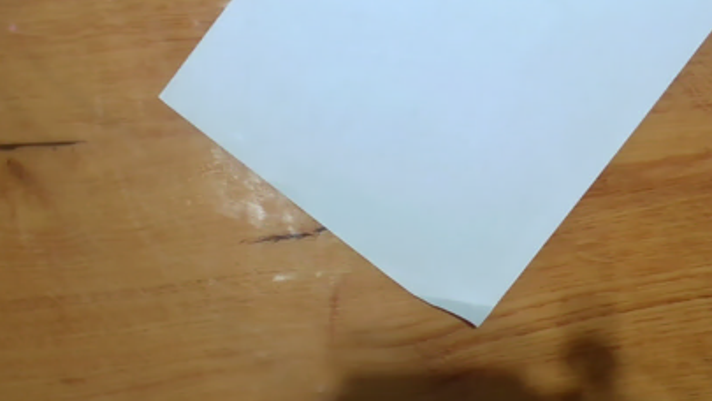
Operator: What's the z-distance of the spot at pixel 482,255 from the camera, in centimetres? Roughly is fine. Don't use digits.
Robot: Forty-three centimetres
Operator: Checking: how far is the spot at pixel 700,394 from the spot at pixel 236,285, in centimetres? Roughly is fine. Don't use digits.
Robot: Twenty-five centimetres
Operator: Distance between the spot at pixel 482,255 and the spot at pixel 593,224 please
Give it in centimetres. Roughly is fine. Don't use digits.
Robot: Six centimetres
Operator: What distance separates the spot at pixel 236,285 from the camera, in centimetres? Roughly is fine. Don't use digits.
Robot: Forty-two centimetres
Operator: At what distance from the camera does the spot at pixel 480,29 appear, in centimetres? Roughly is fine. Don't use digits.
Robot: Forty-three centimetres
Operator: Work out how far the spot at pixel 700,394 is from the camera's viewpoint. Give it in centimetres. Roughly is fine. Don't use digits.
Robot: Forty-three centimetres
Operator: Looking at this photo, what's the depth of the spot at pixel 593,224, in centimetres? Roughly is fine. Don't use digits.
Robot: Forty-three centimetres
